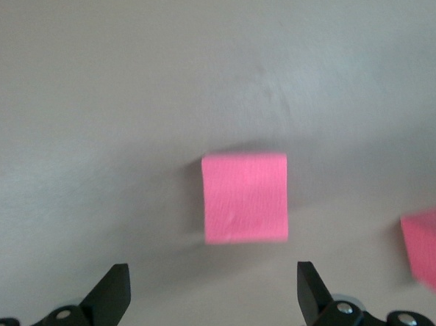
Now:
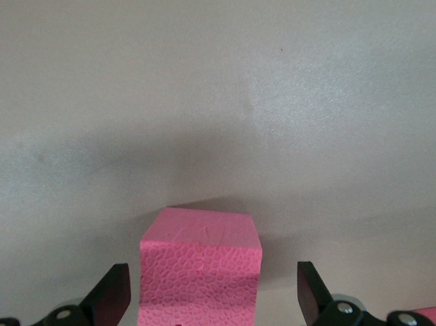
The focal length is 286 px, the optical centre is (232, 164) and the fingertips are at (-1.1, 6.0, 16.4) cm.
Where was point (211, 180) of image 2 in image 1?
[240, 133]
